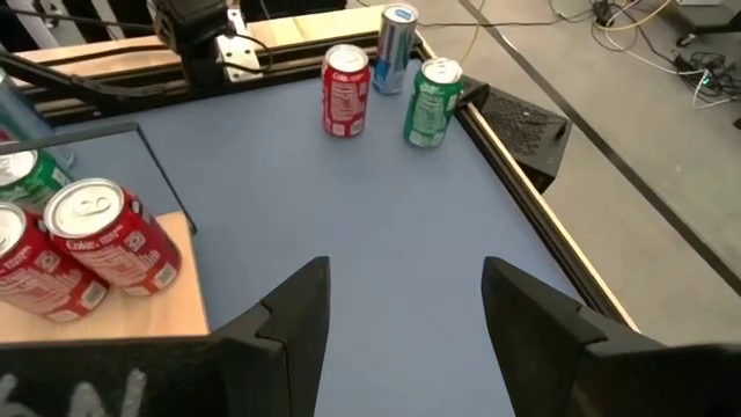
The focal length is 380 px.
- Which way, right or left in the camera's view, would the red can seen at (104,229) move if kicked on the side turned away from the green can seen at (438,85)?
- right
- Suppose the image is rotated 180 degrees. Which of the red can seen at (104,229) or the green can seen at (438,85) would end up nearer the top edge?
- the red can
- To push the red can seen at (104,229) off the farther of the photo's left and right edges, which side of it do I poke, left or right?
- left
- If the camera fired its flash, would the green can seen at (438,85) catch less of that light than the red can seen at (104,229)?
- yes
